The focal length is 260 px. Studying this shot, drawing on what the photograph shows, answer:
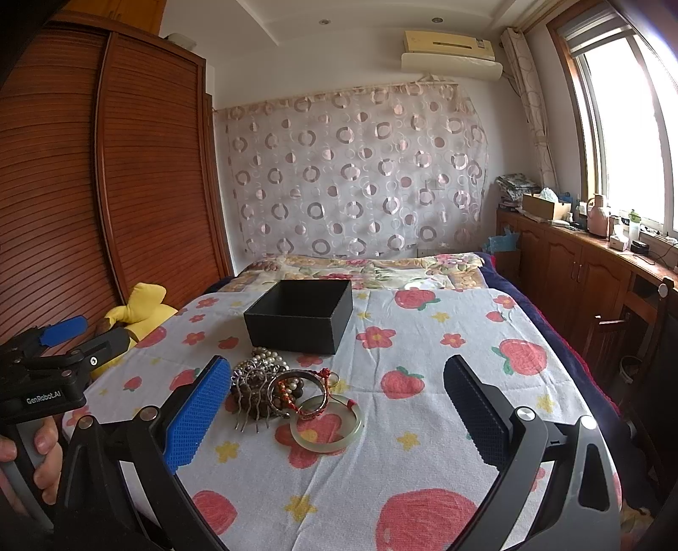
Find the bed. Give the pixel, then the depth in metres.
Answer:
[423,353], 0.317 metres

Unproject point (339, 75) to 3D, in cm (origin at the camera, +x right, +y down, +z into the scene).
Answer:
(1.2, -180.5, 170.5)

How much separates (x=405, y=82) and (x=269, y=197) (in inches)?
62.41

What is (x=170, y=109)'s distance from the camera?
0.855m

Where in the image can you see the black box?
[300, 315]

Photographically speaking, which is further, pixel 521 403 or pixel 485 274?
pixel 485 274

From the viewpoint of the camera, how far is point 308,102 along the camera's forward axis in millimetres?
1821

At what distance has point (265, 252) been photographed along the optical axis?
7.839 ft

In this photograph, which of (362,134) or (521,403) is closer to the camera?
(521,403)

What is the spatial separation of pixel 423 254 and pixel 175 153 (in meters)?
2.009

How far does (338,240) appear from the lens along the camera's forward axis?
7.422ft

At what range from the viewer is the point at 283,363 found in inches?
12.53

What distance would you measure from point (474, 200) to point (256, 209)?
1.934 meters

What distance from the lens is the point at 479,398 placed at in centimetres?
7.3

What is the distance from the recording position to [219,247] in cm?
142.3

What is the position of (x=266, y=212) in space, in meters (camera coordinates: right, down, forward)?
(-0.646, -0.658, 2.243)

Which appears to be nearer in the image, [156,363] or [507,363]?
[507,363]

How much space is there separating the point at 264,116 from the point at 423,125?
1373mm

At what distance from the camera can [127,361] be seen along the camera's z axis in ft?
1.086
